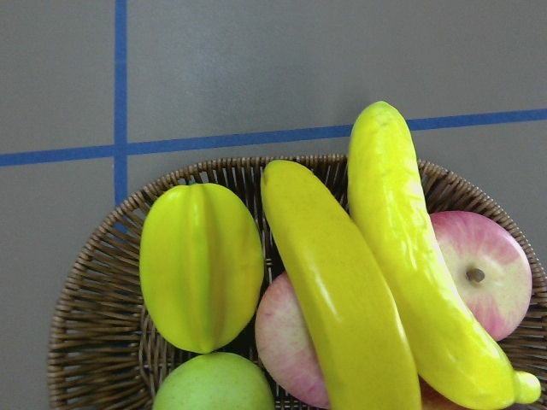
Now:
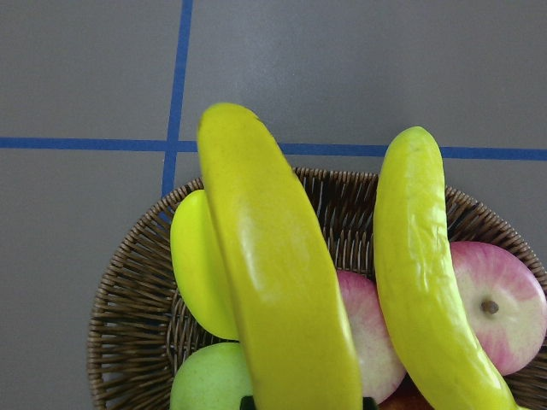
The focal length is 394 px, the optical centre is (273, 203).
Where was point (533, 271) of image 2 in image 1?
[510, 232]
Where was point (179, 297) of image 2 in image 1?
[147, 312]
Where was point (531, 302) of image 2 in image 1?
[515, 264]
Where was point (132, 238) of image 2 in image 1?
[86, 256]
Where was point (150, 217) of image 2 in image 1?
[105, 229]
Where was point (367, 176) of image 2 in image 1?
[334, 157]
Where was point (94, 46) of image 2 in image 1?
[19, 49]
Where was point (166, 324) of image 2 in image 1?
[136, 343]
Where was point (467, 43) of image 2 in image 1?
[415, 16]
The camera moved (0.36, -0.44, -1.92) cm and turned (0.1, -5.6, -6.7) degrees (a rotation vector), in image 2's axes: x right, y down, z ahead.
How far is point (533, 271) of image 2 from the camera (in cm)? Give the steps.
In image 1: (510, 232)
Lens distortion: small
Corrected for the turn = (510, 232) rotated by (-0.1, 5.6, 6.7) degrees = (560, 266)
Disparity in x = 560 − 533 = 27 px
Pixels from centre = 560 − 273 = 287 px
Depth = (focal length × move right − pixels from centre × move ahead) ÷ disparity = (394 × 0.36 − 287 × (-1.92)) ÷ 27 = (141.84 − (-551.04)) ÷ 27 = 692.88 ÷ 27 = 25.7 cm
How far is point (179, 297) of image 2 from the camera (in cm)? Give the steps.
In image 1: (147, 312)
Lens distortion: small
Corrected for the turn = (147, 312) rotated by (-0.1, 5.6, 6.7) degrees = (177, 297)
Disparity in x = 177 − 179 = -2 px, too small to triangulate
Depth by eye ≈ 30.1 cm
